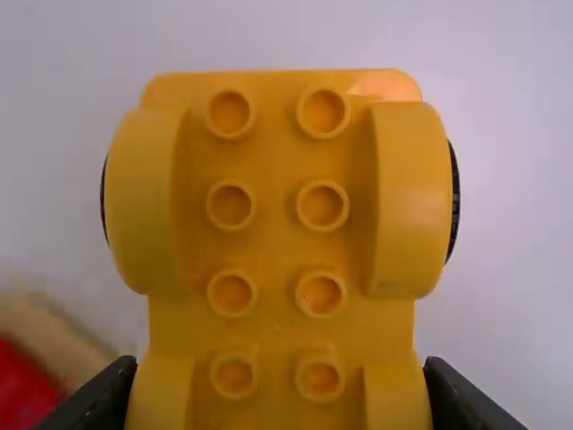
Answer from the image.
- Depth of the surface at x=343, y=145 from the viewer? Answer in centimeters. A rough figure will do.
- Depth: 8 centimeters.
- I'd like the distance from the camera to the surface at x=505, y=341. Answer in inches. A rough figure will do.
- The surface at x=505, y=341 sits about 8 inches away.
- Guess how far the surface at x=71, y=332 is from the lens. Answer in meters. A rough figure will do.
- Roughly 0.22 meters.
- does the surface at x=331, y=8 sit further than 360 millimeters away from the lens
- no
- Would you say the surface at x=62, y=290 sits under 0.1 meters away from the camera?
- no
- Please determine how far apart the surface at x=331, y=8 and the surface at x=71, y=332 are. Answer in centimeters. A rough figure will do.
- Straight line: 20 centimeters.
